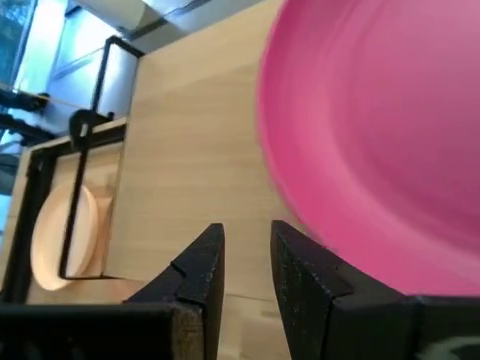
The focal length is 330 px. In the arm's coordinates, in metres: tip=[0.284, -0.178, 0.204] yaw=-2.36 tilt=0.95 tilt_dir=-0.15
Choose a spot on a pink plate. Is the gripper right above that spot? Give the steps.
Pink plate: pixel (395, 78)
Going straight down, the gripper lands at: (323, 254)
Offset right in the picture ≈ 0.047 m
Offset up in the picture ≈ 0.072 m
Picture right, in the arm's axes = (cos(yaw), sin(yaw)) = (cos(-2.36), sin(-2.36)) = (-0.710, -0.704)
Picture up, in the arm's axes = (-sin(yaw), cos(yaw)) = (0.704, -0.710)
Move = offset right × picture right + offset up × picture up = 0.047 × (-0.710, -0.704) + 0.072 × (0.704, -0.710) = (0.017, -0.084) m
Goal = tip + move = (0.284, -0.178) + (0.017, -0.084) = (0.301, -0.262) m
Length of the move = √(0.017² + (-0.084)²) = 0.086 m
Lined up (within 0.02 m)? 0.086 ≥ 0.02, so no
